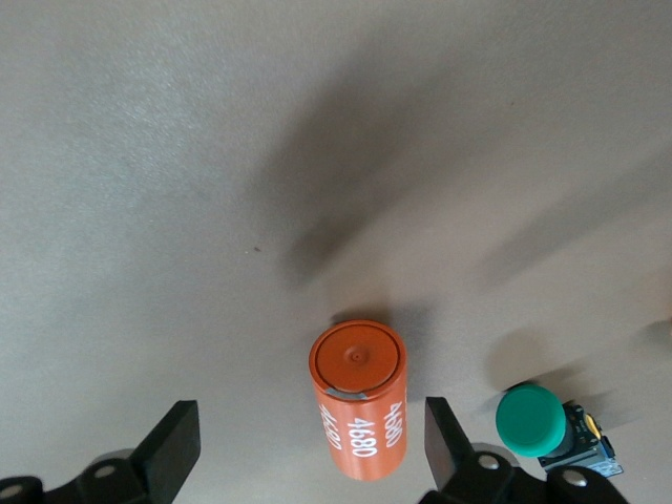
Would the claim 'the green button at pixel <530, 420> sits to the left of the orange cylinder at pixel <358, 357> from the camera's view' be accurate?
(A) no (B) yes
A
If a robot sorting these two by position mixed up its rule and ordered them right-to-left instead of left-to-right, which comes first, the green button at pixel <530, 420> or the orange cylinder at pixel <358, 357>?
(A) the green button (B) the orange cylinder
A
